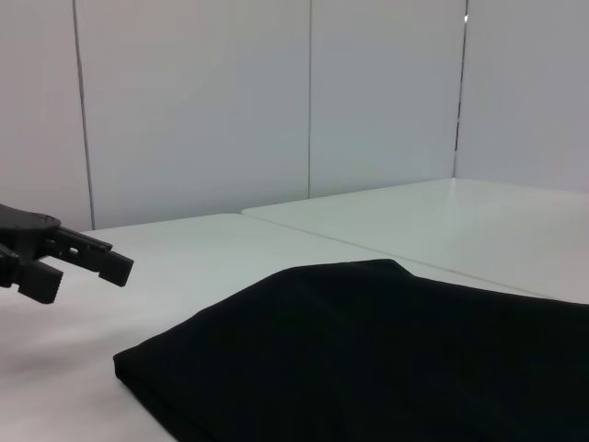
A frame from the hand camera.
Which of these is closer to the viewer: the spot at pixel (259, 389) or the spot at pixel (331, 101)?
the spot at pixel (259, 389)
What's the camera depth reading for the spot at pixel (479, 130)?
~1.176 m
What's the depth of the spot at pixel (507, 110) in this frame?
~1.122 m
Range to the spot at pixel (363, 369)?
~0.364 m
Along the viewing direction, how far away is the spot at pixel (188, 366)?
~0.366 m
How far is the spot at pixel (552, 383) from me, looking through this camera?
~0.347 m
